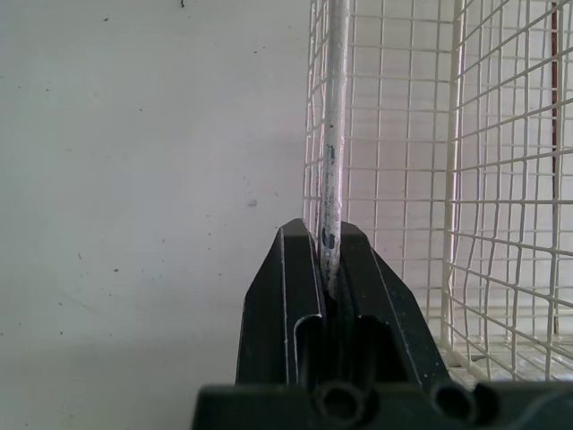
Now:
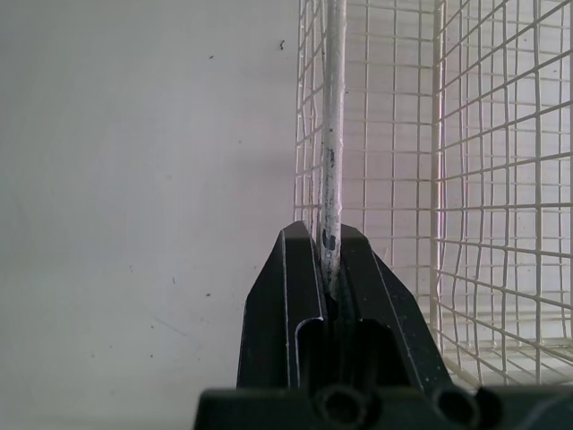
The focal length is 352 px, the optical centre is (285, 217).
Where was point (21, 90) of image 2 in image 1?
out of view
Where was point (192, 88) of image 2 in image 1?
[82, 57]
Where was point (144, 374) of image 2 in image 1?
[48, 353]
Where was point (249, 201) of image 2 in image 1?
[147, 174]
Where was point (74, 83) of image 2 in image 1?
out of view
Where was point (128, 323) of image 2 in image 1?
[29, 302]
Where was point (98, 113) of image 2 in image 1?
out of view
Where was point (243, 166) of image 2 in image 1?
[139, 137]
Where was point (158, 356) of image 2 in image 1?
[62, 334]
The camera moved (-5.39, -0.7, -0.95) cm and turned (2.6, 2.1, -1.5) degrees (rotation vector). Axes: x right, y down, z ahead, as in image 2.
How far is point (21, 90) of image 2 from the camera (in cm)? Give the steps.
Same point in image 1: out of view, so can't triangulate
Depth by eye ≈ 16.7 cm
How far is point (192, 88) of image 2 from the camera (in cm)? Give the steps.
Same point in image 1: (82, 57)
Lens distortion: small
Without the rotation = (82, 57) rotated by (-2.6, -2.1, 1.5) degrees = (73, 67)
Parallax in x = 73 − 192 = -119 px
Pixels from centre = 73 − 285 = -212 px
Depth = (focal length × move right − pixels from centre × move ahead) ÷ parallax = (352 × (-5.39) − (-212) × (-0.95)) ÷ (-119) = (-1897.28 − 201.4) ÷ (-119) = -2098.68 ÷ (-119) = 17.6 cm
